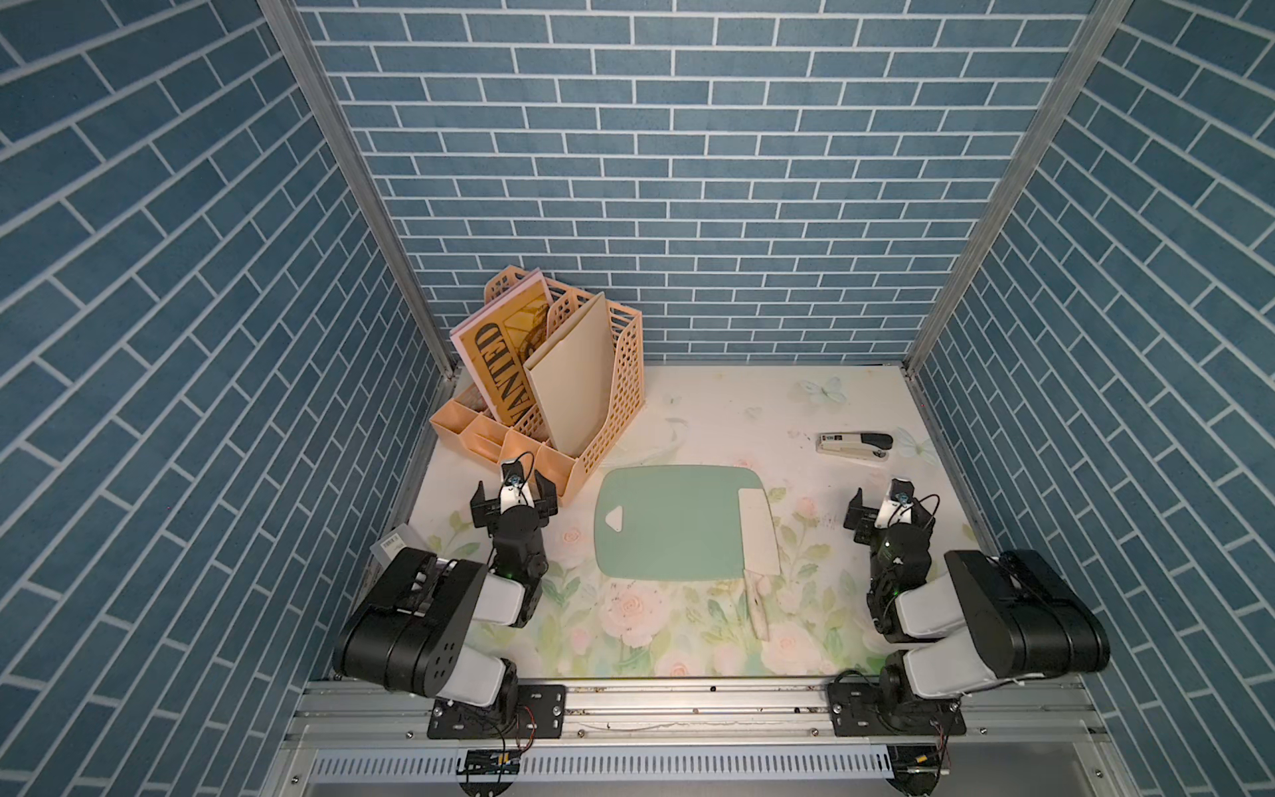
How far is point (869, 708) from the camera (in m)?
0.750
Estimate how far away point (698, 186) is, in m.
0.925
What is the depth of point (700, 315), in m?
1.156
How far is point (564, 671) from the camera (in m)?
0.792
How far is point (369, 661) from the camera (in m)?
0.435
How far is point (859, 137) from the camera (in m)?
0.858
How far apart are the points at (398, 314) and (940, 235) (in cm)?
115.6
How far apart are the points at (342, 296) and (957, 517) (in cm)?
123.5
